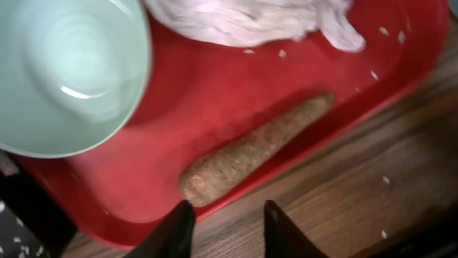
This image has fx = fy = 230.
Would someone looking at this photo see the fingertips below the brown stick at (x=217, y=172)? Yes.
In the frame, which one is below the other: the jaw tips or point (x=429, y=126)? The jaw tips.
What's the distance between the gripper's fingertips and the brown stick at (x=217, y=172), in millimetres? 56 millimetres.
